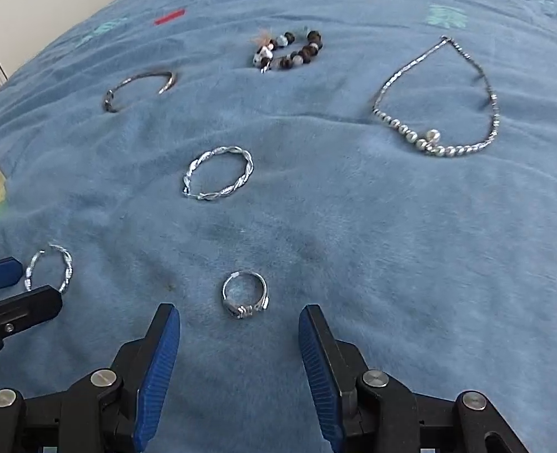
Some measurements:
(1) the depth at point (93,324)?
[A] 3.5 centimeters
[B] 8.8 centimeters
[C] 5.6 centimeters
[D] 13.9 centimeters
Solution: D
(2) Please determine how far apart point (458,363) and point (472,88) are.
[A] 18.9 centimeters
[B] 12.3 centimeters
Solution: A
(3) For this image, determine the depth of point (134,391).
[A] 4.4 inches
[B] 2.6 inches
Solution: B
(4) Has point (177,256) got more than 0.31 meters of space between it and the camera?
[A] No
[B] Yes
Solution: A
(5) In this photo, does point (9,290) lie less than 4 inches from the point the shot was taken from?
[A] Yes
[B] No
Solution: B
